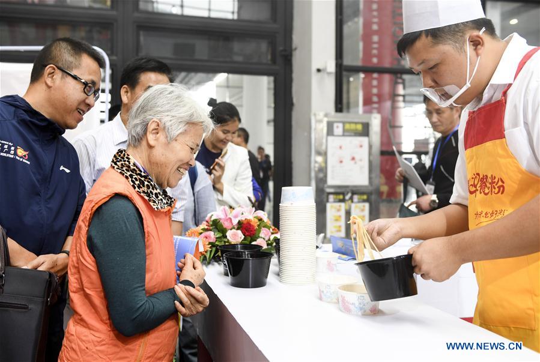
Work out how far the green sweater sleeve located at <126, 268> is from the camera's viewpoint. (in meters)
1.758 meters

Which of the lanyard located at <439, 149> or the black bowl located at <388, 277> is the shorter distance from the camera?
the black bowl

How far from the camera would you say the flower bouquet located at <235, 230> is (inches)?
94.6 inches

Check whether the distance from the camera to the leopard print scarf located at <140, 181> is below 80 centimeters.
no

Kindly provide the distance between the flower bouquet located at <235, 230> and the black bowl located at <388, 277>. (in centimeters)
78.9 centimeters

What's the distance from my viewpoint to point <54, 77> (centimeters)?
233.8 centimeters

